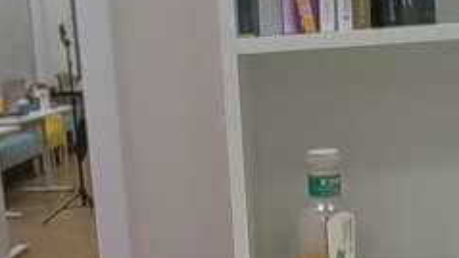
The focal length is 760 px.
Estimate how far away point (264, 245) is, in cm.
116.4
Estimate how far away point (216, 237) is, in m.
1.186
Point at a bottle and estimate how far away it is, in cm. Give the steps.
Location: (327, 226)
Endpoints: (300, 231), (354, 231)
Apparent size = 354 - 300 = 54 px
Actual size ≈ 6.5 cm
Distance = focal length × actual size / apparent size = 760 × 6.5 / 54 = 91.5 cm
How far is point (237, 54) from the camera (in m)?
0.835
